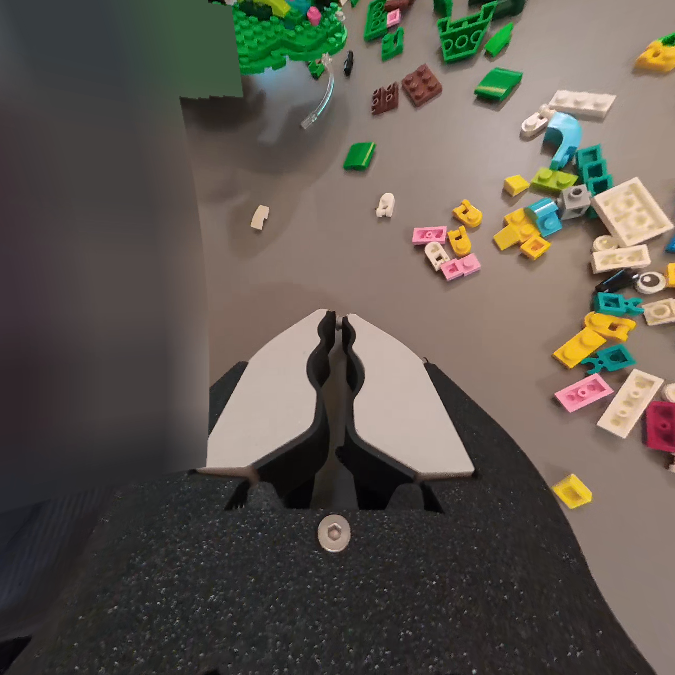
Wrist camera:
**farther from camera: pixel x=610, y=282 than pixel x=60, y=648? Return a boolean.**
true

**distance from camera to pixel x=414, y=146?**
6.8 inches

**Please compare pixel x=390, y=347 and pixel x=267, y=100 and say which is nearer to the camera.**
pixel x=390, y=347

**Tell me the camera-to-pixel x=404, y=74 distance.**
7.4 inches

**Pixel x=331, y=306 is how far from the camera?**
6.7 inches

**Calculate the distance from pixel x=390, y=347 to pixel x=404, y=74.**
7.8 inches

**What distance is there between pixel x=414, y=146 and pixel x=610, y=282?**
5.0 inches

